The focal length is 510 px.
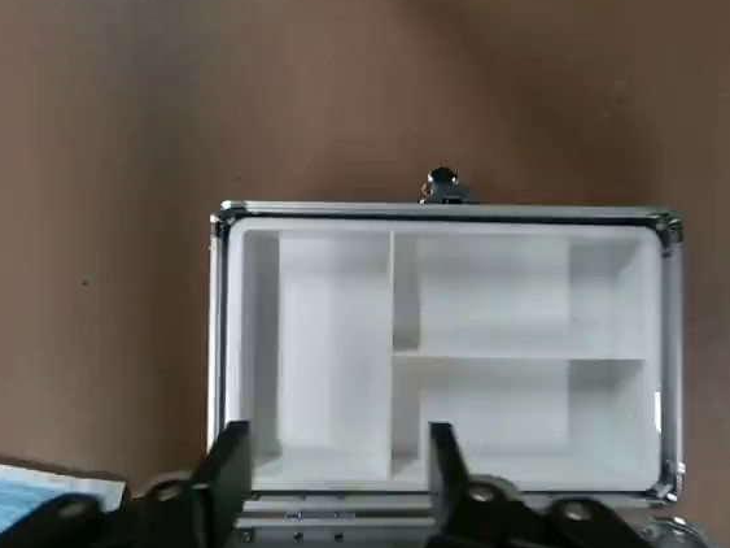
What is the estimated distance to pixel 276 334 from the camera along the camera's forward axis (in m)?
0.297

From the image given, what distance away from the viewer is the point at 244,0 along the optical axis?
38.5 centimetres

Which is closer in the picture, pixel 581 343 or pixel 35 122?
pixel 581 343

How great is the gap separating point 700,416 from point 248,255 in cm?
36.1

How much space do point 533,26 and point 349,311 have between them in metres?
0.272

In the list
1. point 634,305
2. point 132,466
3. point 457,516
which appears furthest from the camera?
point 132,466

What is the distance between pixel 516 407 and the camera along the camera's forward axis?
11.81 inches

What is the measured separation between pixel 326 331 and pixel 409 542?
121 mm

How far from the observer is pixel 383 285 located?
29.8 centimetres

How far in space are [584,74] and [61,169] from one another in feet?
1.332

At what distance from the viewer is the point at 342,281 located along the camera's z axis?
30.0 centimetres

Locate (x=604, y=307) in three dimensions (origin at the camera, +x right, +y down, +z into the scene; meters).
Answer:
(0.144, 0.020, 0.300)

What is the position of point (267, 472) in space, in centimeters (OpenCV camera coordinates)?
(-5.3, 10.8, 27.2)

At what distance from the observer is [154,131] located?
0.380 meters

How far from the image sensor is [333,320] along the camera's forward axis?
11.79 inches

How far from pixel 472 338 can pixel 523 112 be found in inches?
7.63

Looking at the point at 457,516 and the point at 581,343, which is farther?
the point at 581,343

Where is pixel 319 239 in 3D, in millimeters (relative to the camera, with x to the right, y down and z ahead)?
(-27, -20, 298)

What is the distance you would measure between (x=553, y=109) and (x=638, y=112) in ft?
0.223

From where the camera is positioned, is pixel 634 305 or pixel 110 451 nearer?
pixel 634 305

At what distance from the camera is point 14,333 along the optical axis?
0.373 meters

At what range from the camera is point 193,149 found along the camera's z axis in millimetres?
380

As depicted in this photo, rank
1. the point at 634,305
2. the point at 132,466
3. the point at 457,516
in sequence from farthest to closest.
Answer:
the point at 132,466
the point at 634,305
the point at 457,516
